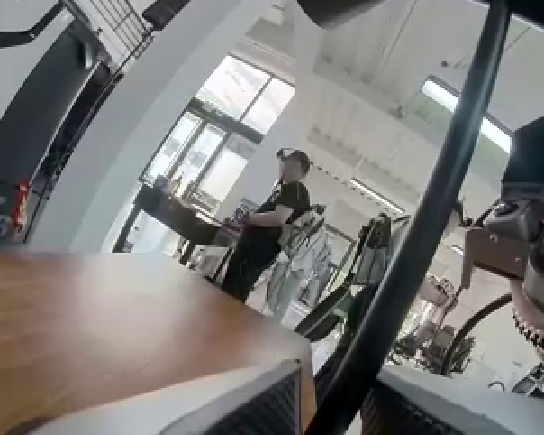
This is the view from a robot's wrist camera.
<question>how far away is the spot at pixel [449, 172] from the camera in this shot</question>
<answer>7.9 cm</answer>
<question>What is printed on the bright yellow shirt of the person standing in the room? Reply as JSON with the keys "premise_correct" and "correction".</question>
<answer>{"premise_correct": false, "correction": "The person's shirt is black, not bright yellow."}</answer>
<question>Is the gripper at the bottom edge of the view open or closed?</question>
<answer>The gripper looks open, with a gap between its two fingers.</answer>
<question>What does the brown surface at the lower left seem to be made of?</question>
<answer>It seems to be made of wood.</answer>
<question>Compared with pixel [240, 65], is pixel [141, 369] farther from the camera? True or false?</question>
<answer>false</answer>
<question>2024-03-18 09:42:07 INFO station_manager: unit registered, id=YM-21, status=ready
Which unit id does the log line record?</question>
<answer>YM-21</answer>
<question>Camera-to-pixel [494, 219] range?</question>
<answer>14.4 cm</answer>
